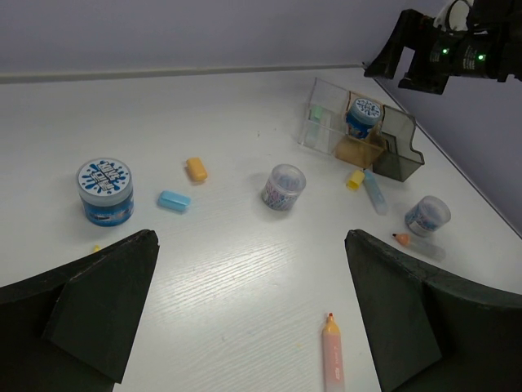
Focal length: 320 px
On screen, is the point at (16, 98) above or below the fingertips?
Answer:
In the image, the point at (16, 98) is above the fingertips.
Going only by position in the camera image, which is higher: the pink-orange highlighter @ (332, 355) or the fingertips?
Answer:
The fingertips are higher in the camera image.
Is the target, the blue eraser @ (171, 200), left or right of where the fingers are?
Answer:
For the blue eraser @ (171, 200), it's left.
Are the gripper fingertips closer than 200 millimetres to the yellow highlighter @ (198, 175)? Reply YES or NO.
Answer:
NO
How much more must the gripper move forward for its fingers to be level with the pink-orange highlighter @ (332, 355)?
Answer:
The pink-orange highlighter @ (332, 355): 1.9 centimetres.
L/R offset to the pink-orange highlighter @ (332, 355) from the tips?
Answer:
Around 9.4 centimetres to the right.
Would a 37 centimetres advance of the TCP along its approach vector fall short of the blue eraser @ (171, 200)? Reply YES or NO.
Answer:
NO
